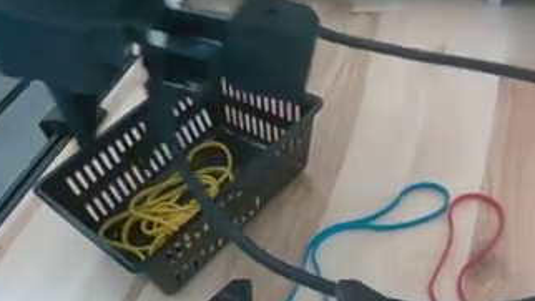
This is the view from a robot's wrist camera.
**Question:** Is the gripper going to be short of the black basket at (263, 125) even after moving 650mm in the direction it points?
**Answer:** no

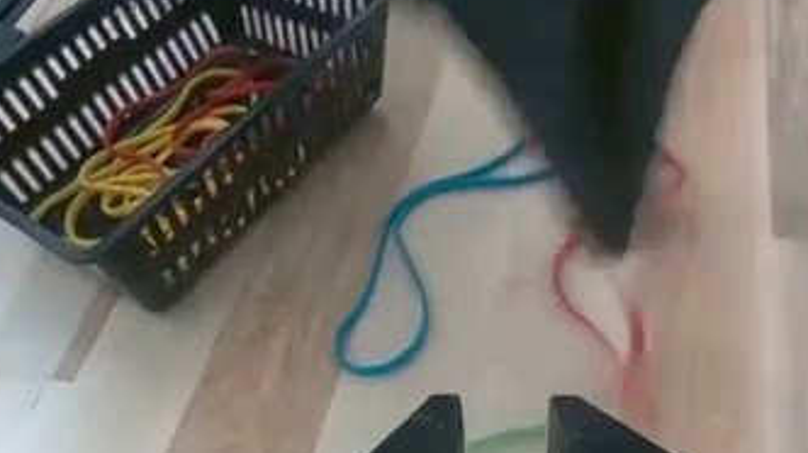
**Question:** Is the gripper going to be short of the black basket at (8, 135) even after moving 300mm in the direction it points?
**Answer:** no

